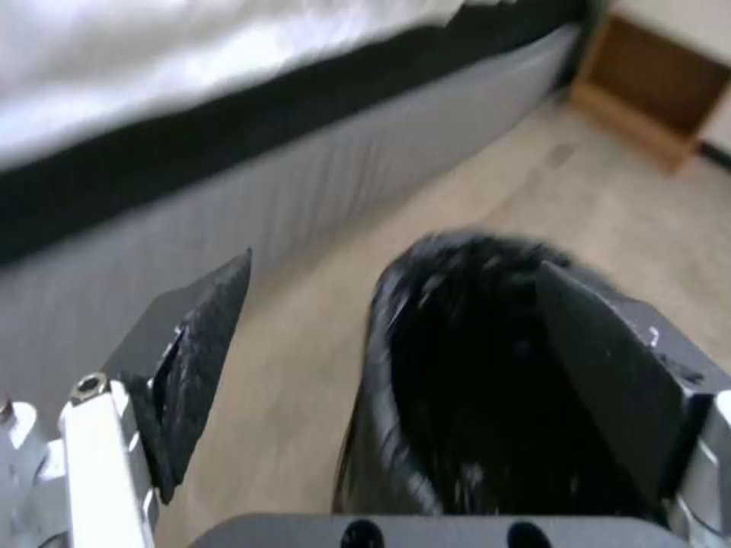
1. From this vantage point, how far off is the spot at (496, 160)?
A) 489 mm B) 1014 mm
B
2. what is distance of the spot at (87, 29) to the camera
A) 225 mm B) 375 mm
A
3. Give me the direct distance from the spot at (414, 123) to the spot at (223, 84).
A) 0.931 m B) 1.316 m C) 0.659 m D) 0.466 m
D
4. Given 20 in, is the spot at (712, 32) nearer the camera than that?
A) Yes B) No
B
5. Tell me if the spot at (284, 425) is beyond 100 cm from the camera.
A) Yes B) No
B
